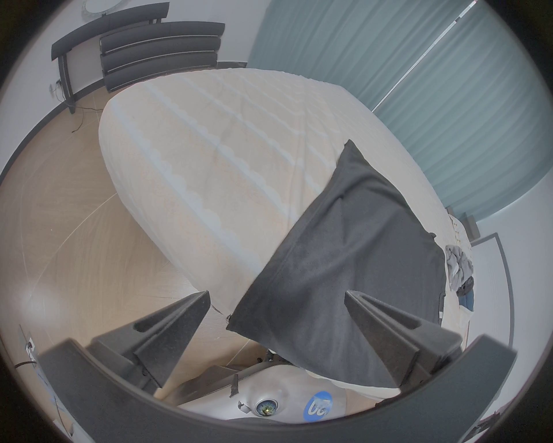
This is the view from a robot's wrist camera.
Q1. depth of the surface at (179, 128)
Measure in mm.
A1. Roughly 167 mm

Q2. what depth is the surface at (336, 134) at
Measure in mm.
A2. Roughly 324 mm

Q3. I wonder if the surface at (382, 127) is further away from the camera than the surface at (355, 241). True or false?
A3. True

